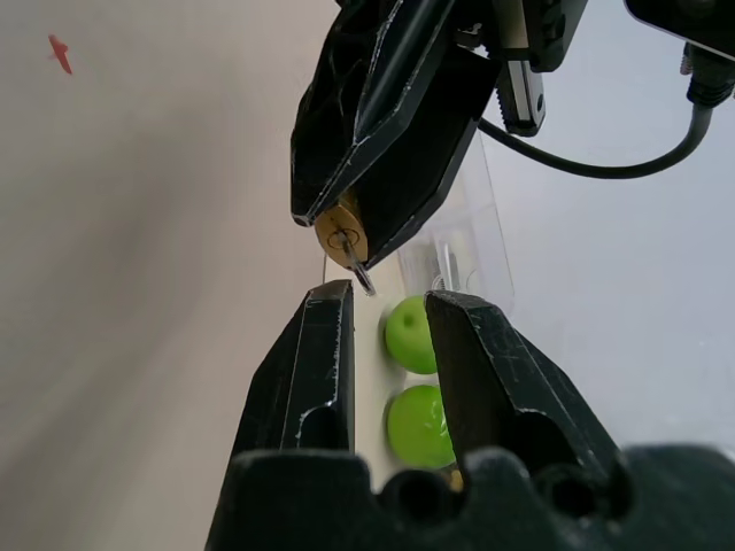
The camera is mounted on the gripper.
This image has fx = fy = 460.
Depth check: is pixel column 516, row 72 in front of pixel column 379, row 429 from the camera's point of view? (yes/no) Yes.
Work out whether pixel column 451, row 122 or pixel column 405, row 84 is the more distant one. Pixel column 451, row 122.
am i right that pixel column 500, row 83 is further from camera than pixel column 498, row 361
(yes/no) Yes.
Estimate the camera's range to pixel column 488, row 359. Approx. 6.9 centimetres.
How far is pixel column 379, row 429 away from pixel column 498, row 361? Approx. 35.6 centimetres.
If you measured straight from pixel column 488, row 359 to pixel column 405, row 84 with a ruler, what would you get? Approx. 6.2 centimetres.
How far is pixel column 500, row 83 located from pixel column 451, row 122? Approx. 2.1 centimetres.
